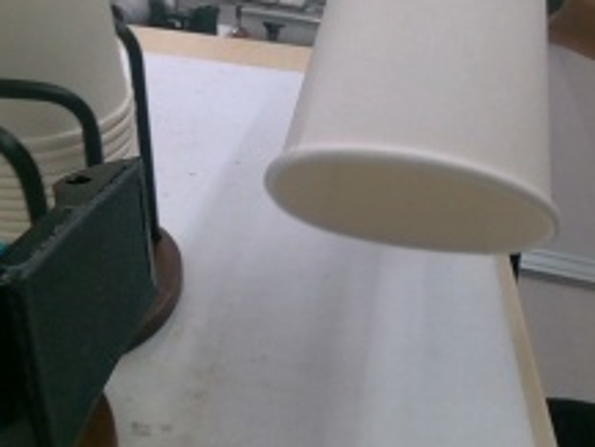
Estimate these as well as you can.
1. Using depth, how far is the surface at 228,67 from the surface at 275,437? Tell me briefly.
Close to 38.7 centimeters.
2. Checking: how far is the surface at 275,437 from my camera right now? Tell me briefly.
The surface at 275,437 sits about 25.0 centimeters away.
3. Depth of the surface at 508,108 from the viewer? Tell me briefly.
Roughly 11.9 centimeters from the viewpoint.
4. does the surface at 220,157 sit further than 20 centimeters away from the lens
Yes.
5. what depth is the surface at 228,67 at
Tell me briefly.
The camera is 55.4 centimeters from the surface at 228,67.
